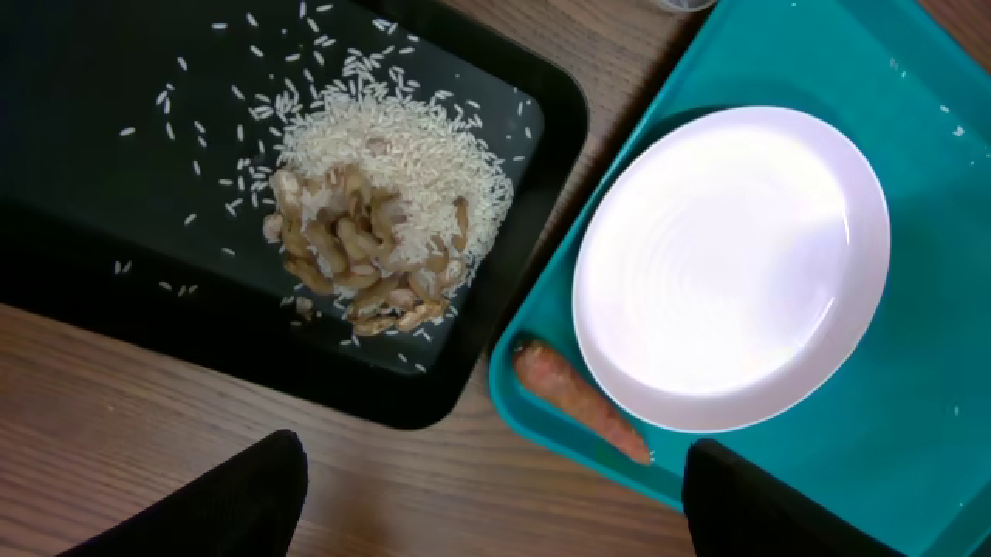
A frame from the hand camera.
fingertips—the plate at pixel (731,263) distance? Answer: 9 inches
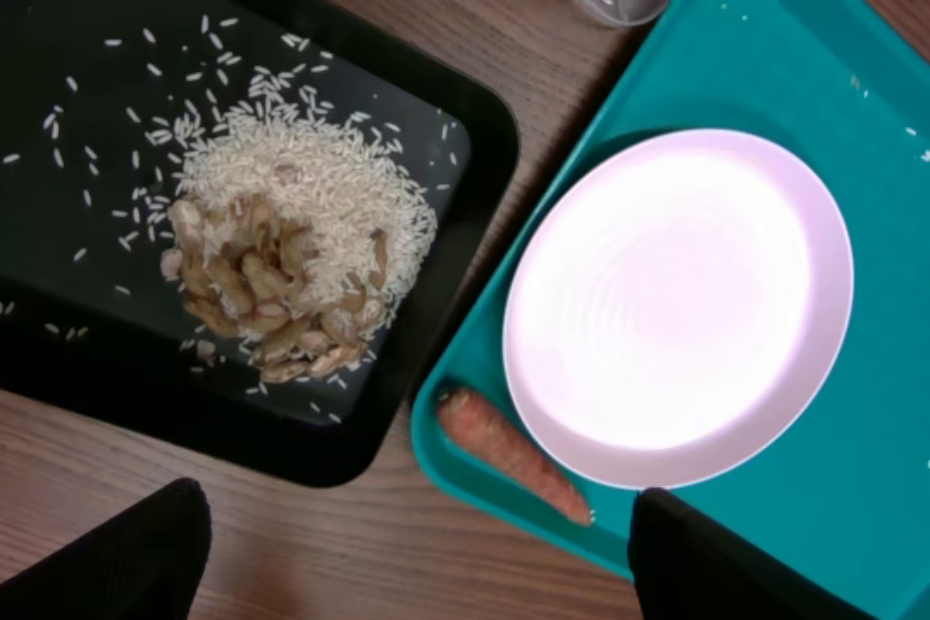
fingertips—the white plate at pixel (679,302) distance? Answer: 9 inches
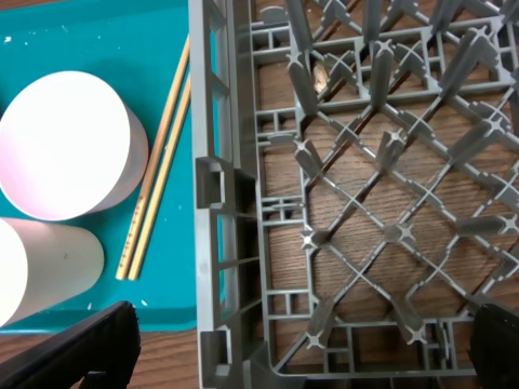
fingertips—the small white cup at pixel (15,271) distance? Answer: 9 inches
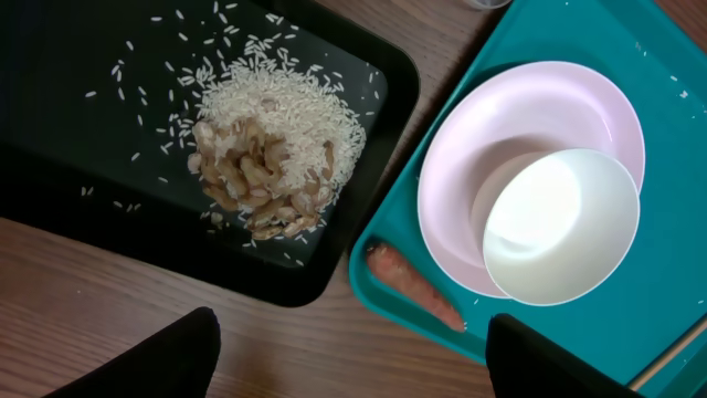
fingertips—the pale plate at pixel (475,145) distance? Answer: 8 inches
